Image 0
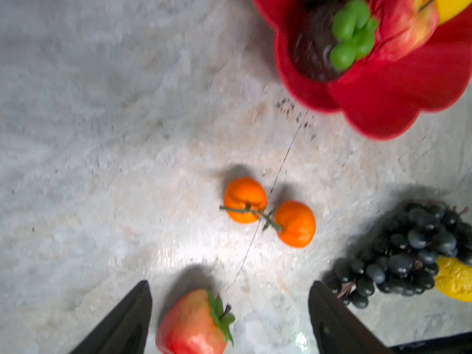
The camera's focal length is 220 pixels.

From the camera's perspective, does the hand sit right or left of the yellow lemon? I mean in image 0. left
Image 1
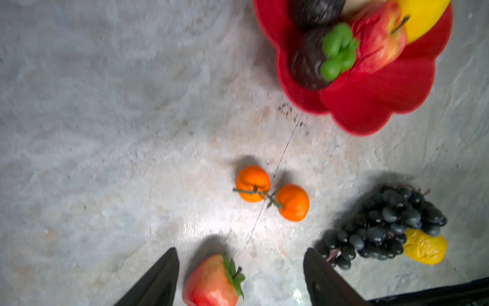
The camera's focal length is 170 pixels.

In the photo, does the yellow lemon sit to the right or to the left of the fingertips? right
